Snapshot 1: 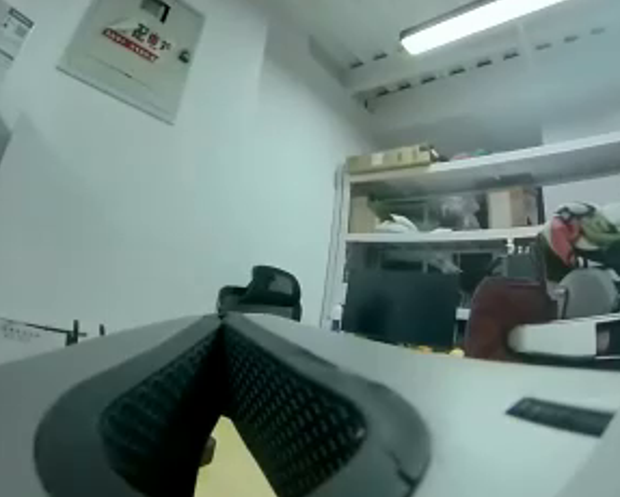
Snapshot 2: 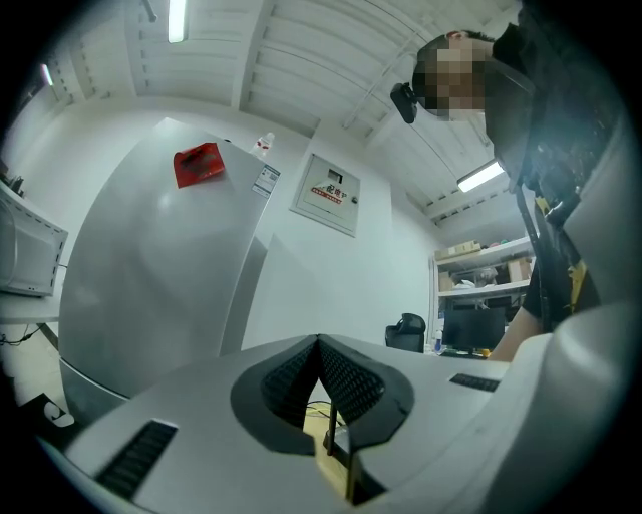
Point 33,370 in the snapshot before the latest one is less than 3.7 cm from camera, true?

No

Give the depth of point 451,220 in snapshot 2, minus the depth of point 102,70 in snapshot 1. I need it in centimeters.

130.4 cm

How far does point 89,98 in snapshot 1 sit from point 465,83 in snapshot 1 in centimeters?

282.6 cm

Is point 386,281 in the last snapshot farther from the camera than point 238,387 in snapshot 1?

Yes

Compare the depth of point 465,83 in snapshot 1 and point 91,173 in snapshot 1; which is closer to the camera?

Point 91,173 in snapshot 1

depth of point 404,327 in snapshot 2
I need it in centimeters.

100.3 cm

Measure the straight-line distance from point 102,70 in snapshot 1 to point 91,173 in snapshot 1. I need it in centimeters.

36.6 cm

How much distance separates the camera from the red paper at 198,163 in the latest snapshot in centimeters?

33.3 cm

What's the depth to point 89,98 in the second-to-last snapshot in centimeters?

80.2 cm

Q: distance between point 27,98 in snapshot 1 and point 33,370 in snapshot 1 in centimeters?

104.4 cm

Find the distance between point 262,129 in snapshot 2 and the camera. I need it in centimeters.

116.5 cm

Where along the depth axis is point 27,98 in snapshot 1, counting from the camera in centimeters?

64.5 cm

